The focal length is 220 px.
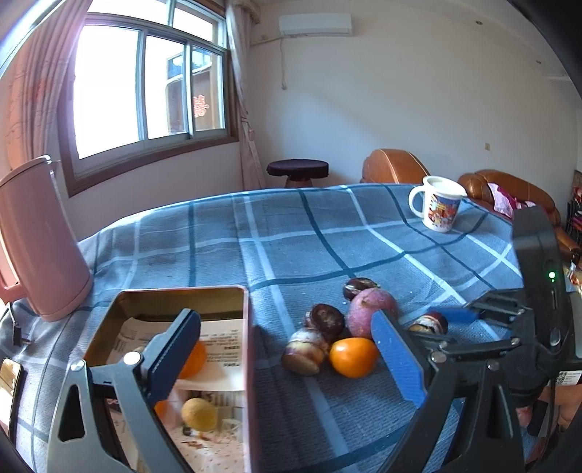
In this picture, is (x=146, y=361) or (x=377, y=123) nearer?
(x=146, y=361)

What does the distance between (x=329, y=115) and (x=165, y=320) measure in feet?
8.035

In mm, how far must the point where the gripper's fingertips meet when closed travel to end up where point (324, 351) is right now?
63

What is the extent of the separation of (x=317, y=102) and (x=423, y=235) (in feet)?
7.368

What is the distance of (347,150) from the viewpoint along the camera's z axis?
86.24 inches

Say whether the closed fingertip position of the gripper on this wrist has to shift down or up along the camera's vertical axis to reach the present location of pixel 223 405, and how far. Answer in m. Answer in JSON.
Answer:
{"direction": "down", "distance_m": 0.087}

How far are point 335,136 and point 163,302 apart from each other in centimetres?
242.2

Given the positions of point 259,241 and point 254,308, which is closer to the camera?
point 254,308

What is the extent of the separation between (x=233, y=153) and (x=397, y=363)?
2.327 meters

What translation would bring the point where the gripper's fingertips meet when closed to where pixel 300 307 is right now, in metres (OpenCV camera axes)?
(0.018, 0.028, 0.104)

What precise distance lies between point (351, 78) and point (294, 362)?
2.561 m

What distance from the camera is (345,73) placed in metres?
1.735

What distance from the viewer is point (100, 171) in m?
0.769

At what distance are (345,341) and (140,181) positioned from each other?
1350mm

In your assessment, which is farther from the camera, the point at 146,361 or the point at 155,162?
the point at 155,162

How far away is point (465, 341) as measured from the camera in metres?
0.160

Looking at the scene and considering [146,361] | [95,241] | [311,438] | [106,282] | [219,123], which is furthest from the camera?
[219,123]

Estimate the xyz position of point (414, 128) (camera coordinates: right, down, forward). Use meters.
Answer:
(1.399, -1.301, 1.834)

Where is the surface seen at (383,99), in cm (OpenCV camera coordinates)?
(103.8, -156.9, 178.3)

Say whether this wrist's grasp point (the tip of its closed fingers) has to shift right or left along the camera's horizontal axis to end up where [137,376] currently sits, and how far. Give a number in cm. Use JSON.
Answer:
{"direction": "left", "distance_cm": 5.5}

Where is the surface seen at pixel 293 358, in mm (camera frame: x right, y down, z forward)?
(7, 83, 154)

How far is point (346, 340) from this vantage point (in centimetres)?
16.3

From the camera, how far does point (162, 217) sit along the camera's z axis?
13.72 inches

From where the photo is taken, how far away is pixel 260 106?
7.038 feet

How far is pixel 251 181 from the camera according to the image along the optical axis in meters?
2.346

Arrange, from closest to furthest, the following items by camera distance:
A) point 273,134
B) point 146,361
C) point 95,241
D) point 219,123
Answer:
1. point 146,361
2. point 95,241
3. point 219,123
4. point 273,134

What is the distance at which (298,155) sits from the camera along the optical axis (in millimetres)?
2359
